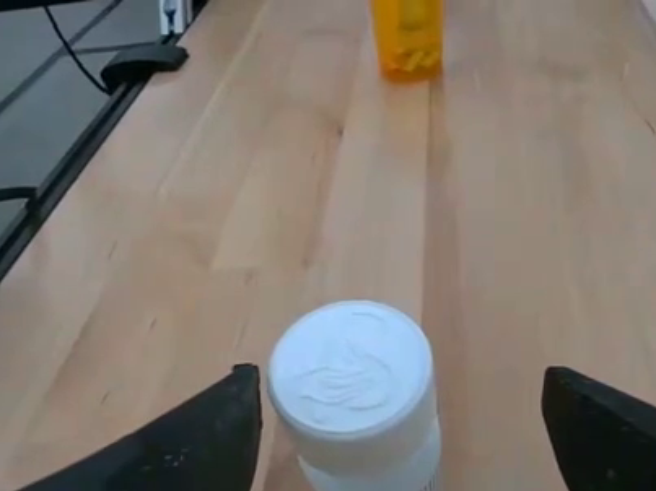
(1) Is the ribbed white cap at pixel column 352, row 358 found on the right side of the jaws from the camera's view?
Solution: no
